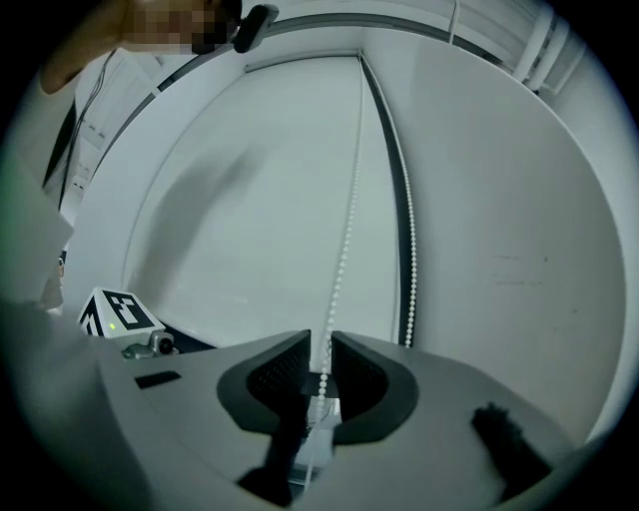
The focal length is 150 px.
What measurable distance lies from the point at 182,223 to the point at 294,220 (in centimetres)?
26.1

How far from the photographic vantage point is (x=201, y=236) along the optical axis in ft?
0.799

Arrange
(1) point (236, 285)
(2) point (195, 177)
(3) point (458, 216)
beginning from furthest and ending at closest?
1. (2) point (195, 177)
2. (1) point (236, 285)
3. (3) point (458, 216)

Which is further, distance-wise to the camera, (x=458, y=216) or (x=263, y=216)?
(x=263, y=216)

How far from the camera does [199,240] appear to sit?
24.2 cm

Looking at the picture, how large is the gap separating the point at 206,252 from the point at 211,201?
0.112m

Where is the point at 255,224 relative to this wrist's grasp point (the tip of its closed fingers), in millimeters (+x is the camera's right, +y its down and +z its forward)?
(-105, -107, 136)

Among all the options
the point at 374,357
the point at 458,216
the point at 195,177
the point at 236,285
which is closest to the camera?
the point at 374,357

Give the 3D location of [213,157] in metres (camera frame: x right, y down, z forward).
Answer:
(-0.278, -0.254, 0.300)

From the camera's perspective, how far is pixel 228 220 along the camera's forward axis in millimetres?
248

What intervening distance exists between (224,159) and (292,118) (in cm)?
21.1

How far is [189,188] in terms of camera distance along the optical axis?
0.927 feet

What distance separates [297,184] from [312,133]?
0.165 metres

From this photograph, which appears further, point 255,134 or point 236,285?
point 255,134

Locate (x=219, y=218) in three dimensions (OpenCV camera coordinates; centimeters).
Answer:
(-19.3, -7.1, 25.0)

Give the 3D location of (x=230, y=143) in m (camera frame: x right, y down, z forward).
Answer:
(-0.239, -0.297, 0.308)

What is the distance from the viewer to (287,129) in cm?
30.7

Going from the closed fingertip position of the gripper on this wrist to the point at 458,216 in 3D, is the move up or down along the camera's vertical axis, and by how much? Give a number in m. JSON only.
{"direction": "up", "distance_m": 0.097}

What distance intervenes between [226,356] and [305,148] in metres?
0.363

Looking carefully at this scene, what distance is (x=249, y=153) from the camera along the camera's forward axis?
0.290 meters

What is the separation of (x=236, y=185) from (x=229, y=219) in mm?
79

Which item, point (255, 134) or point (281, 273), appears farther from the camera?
point (255, 134)

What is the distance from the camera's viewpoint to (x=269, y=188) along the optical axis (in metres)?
0.261

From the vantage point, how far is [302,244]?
0.232m

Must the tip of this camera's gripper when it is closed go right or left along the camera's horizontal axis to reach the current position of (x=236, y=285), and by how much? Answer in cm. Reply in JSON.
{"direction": "left", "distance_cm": 12.7}

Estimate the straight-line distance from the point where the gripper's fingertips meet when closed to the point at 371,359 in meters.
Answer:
0.053

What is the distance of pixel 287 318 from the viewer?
20.5cm
